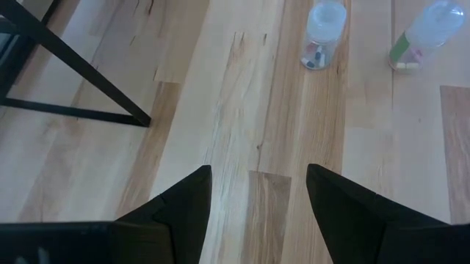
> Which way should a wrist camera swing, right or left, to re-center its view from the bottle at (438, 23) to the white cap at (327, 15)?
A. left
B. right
A. left
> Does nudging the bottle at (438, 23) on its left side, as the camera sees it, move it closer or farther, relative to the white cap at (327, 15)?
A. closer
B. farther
B. farther
